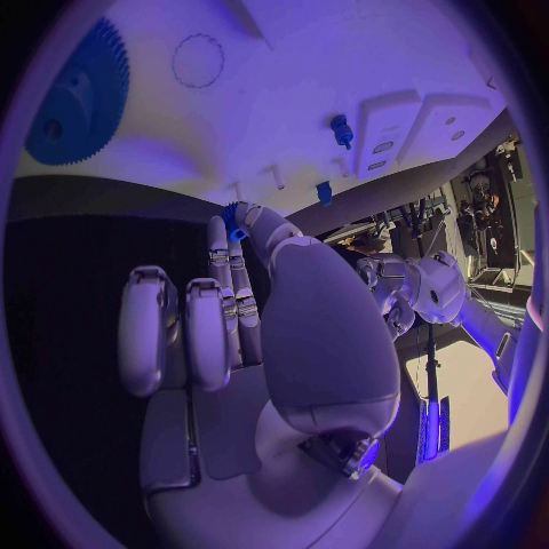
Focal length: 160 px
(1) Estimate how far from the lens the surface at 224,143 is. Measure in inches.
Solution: 3.6 inches
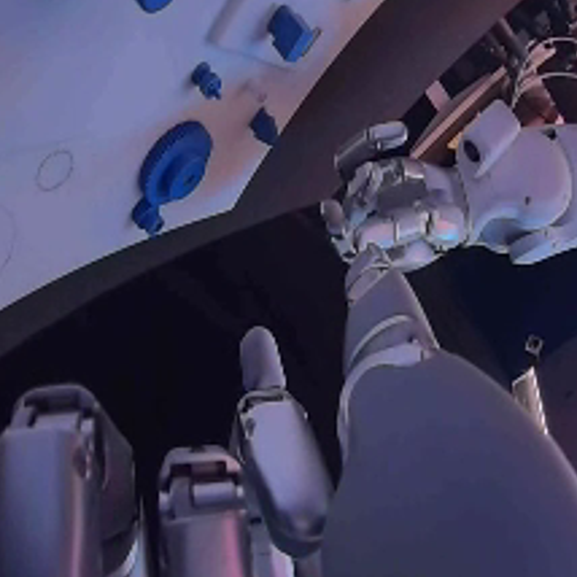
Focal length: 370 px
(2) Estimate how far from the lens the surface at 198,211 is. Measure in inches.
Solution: 15.3 inches
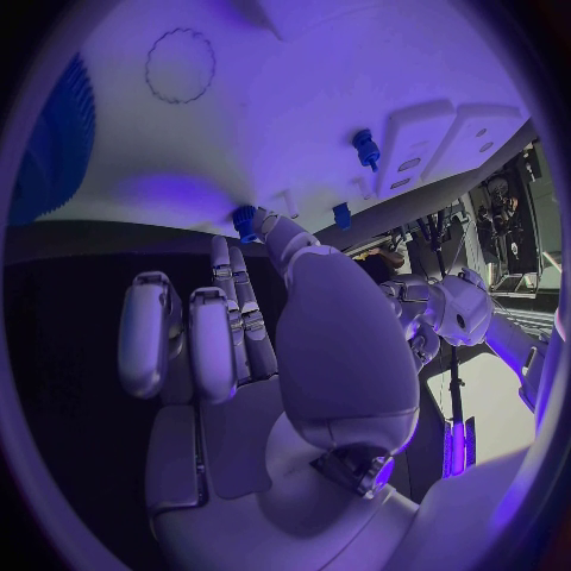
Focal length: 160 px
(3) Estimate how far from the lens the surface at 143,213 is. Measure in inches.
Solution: 3.0 inches
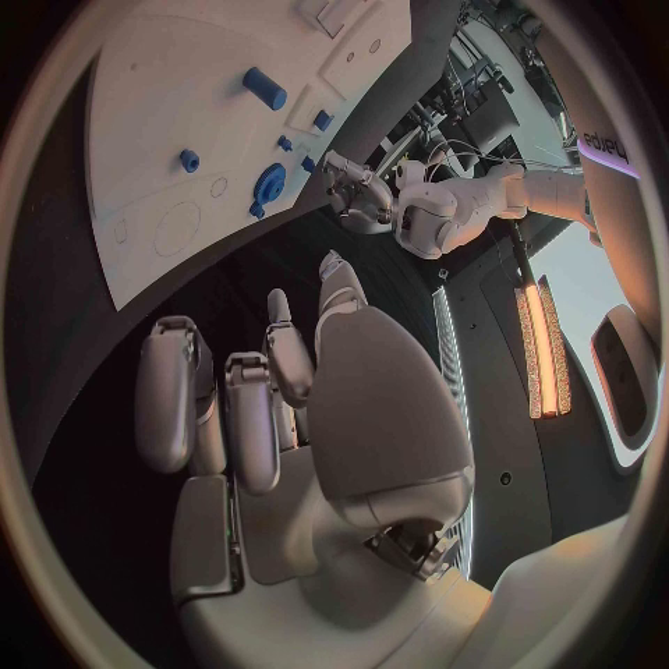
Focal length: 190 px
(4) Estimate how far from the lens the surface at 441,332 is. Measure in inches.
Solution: 81.2 inches
